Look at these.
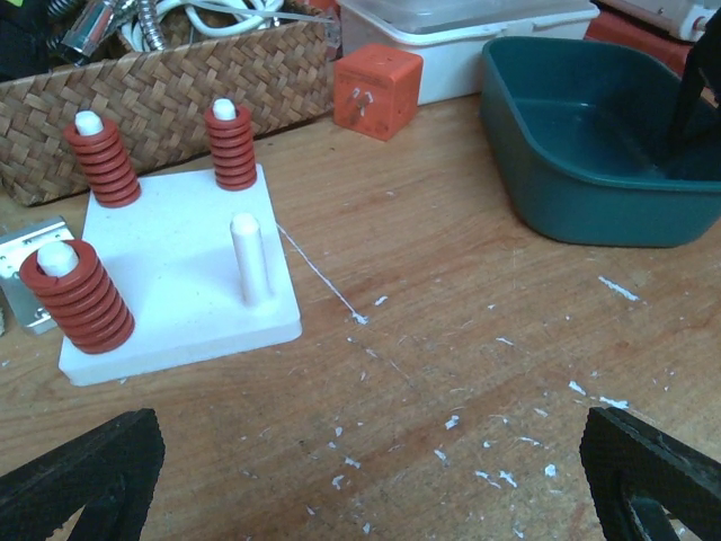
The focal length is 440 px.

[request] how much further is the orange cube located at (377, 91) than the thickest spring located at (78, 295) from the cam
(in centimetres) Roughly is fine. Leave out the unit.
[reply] 18
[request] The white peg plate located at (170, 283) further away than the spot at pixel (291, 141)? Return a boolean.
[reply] False
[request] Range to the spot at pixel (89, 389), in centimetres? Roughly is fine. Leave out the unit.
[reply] 22
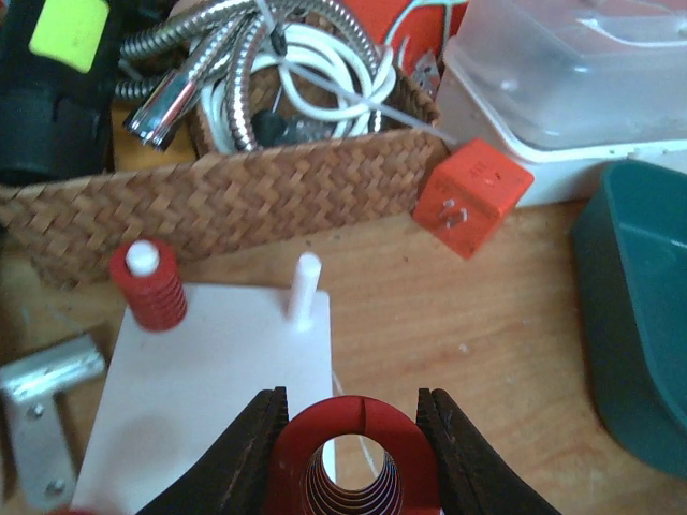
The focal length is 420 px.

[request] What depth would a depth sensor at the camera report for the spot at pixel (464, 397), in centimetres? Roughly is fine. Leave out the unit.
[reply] 27
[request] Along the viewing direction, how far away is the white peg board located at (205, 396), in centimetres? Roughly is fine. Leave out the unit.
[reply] 22
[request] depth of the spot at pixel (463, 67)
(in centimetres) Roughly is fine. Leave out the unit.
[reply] 36
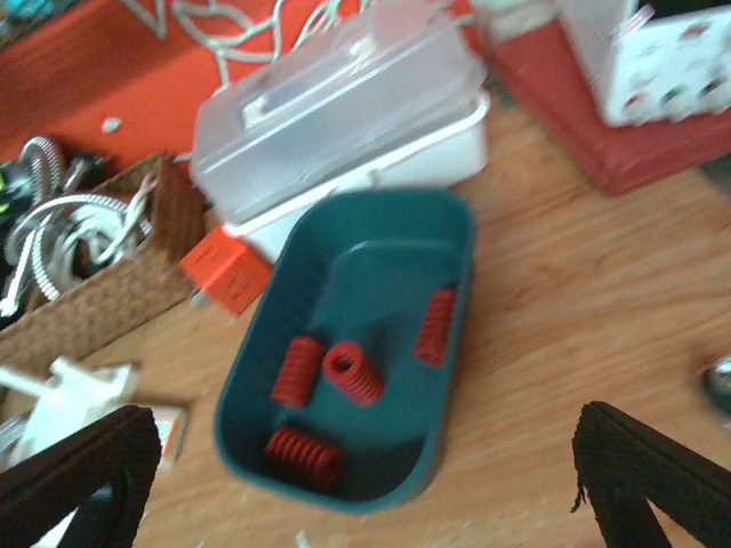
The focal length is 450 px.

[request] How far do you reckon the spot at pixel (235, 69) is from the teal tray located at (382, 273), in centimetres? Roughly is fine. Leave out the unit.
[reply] 29
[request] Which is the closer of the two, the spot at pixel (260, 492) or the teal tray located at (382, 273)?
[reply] spot at pixel (260, 492)
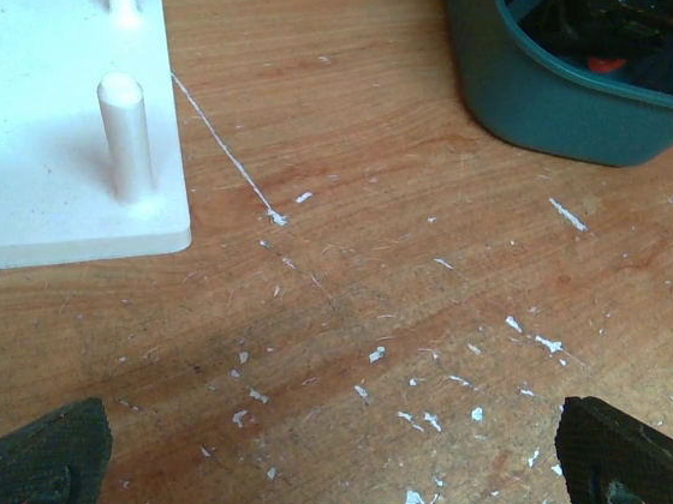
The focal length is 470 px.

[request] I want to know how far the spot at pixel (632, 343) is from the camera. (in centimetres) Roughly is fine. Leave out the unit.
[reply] 24
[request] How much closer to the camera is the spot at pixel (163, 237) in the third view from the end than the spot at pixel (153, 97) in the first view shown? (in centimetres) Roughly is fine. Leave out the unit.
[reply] 6
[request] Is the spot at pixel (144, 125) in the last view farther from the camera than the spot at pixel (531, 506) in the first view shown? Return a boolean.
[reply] False
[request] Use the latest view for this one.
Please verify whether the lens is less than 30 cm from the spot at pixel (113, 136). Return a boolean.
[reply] True
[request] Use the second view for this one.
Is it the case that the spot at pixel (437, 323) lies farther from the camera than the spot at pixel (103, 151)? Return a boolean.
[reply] True
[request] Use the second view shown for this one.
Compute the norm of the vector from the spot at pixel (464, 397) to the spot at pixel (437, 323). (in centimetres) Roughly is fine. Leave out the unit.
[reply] 5
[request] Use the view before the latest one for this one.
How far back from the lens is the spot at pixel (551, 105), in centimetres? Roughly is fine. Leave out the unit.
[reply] 40
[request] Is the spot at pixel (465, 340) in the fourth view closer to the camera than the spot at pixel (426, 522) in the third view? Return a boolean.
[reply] True
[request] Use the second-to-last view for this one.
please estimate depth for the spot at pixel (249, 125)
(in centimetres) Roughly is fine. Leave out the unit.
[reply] 38
